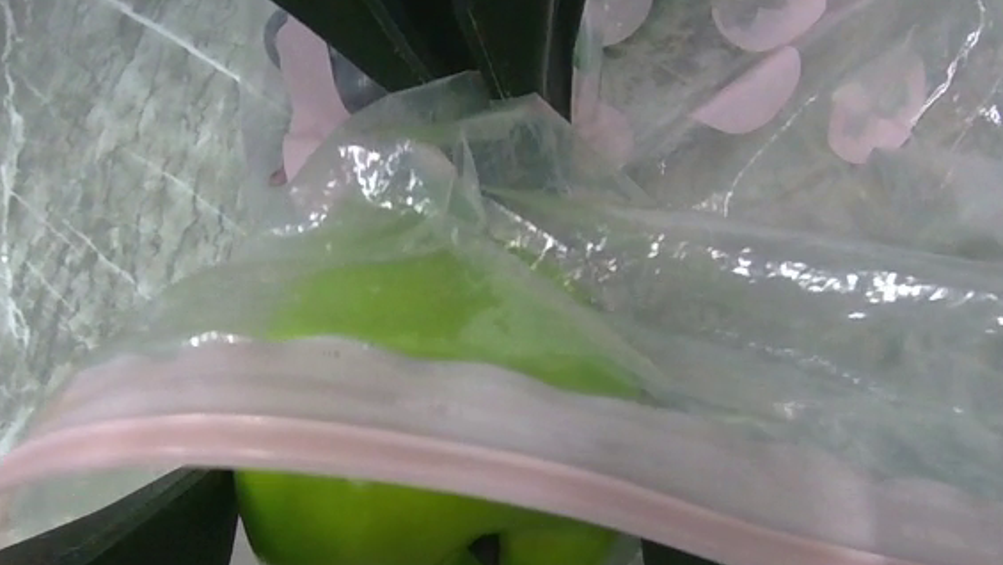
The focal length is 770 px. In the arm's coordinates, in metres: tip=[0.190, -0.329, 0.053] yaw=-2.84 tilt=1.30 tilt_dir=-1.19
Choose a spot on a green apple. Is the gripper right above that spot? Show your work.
Green apple: at (407, 564)
Going straight down, the gripper lands at: (491, 521)
Gap right in the image ~ 0.002 m
Gap up in the image ~ -0.020 m
Image right, in the arm's axes = (cos(yaw), sin(yaw)) = (cos(-2.84), sin(-2.84)) = (-0.955, -0.297)
Image up, in the arm's axes = (-sin(yaw), cos(yaw)) = (0.297, -0.955)
Move = gap right * image right + gap up * image up = 0.002 * (-0.955, -0.297) + (-0.020) * (0.297, -0.955) = (-0.008, 0.019) m
Target = tip + move = (0.190, -0.329) + (-0.008, 0.019) = (0.182, -0.310) m
Distance to move = sqrt((-0.008)**2 + 0.019**2) = 0.021 m
Lined up (within 0.02 m)? 0.021 >= 0.02, so no
